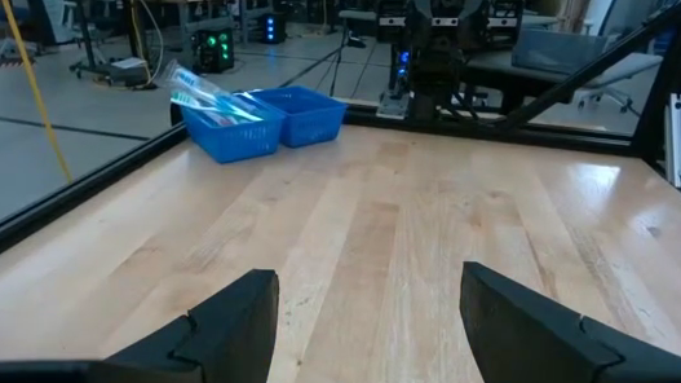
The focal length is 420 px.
Query: Depth reading at pixel (349, 309) in metres?
Result: 0.335m
Query: Depth ordering question: pixel (677, 49) in front of pixel (566, 342) relative to the camera? Answer yes or no.
Result: no
Query: What depth would a depth sensor at the camera report for pixel (387, 216) in metres?
Result: 0.473m
Query: How far is pixel (65, 202) from me, looking through this camera in metres?
Result: 0.444m
Query: Please estimate how far pixel (349, 309) lies from pixel (65, 202). [metres]
Result: 0.336m
Query: What's the distance from my viewpoint to pixel (255, 133) in metres?
Result: 0.596m
Query: Give me the range from the camera to pixel (564, 247). [metres]
Result: 0.436m
